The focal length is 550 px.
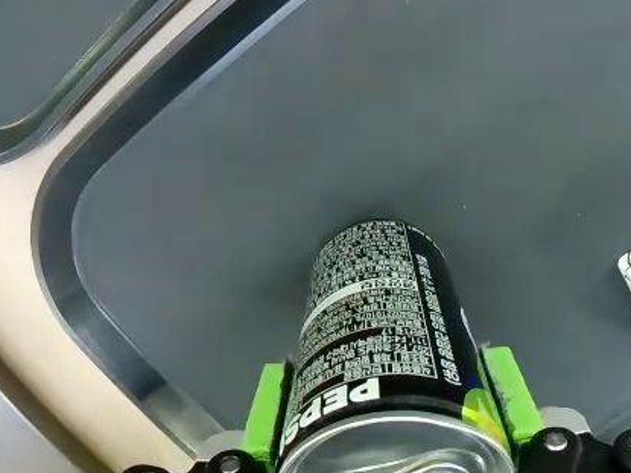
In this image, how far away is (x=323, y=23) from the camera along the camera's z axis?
18.4 centimetres

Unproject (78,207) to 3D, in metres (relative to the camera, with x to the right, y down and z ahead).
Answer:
(-0.098, -0.012, 0.213)

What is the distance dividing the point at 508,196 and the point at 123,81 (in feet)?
0.50

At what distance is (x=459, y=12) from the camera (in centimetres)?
17.8

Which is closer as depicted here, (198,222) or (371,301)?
(371,301)

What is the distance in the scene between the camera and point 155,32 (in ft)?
0.62

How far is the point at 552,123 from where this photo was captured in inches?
7.42

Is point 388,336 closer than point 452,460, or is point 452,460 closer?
point 452,460

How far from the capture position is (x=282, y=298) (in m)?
0.22

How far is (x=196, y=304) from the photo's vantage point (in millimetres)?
224

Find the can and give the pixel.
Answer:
(382, 320)

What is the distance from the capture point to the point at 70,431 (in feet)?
0.85

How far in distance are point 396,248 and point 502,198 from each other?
0.181ft

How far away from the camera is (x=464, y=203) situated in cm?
20.2

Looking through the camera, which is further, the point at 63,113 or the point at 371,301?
the point at 63,113

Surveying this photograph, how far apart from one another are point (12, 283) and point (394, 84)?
7.56 inches

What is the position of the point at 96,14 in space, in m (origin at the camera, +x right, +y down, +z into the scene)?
(-0.085, -0.084, 0.187)

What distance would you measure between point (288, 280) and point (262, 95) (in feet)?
0.24
